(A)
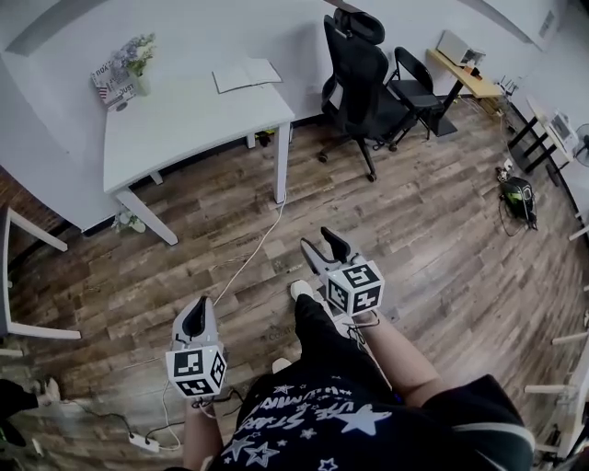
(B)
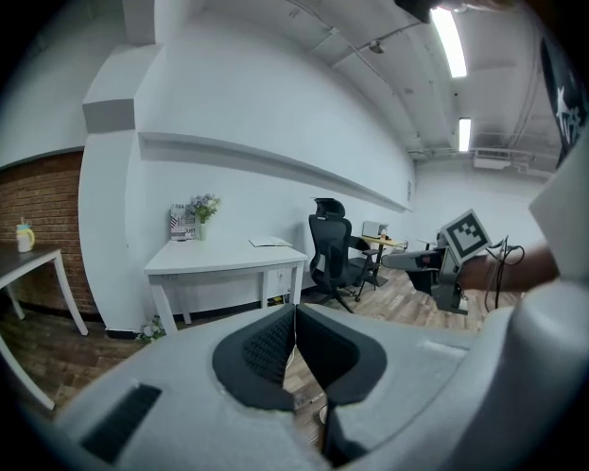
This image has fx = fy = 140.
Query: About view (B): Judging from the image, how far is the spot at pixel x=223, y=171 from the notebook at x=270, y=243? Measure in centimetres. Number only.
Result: 70
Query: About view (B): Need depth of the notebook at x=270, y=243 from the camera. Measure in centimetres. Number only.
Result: 104
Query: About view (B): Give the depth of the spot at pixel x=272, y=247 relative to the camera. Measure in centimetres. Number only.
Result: 98
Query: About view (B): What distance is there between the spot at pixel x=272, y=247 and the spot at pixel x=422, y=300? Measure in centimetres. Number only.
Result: 224
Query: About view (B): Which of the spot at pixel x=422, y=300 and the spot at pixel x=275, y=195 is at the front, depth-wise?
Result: spot at pixel x=275, y=195
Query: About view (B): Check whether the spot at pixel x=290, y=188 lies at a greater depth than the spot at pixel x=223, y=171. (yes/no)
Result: yes
